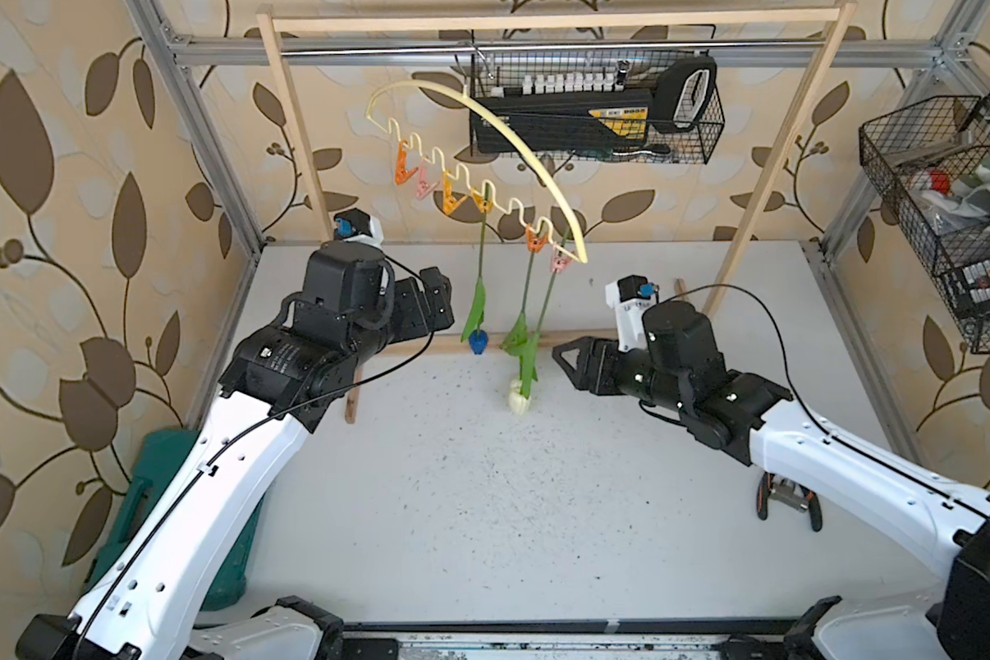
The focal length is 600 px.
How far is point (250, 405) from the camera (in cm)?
46.0
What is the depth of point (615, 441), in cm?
96.1
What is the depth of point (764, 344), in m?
1.077
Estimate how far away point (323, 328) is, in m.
0.516
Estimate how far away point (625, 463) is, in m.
0.936
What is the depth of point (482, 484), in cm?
91.9
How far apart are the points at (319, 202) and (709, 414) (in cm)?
53.6
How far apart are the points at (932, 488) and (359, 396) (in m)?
0.789
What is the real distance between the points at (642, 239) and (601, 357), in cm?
59.9
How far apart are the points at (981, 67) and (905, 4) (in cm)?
14.4
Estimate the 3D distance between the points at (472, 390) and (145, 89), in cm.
69.0
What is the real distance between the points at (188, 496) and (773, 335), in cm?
59.5
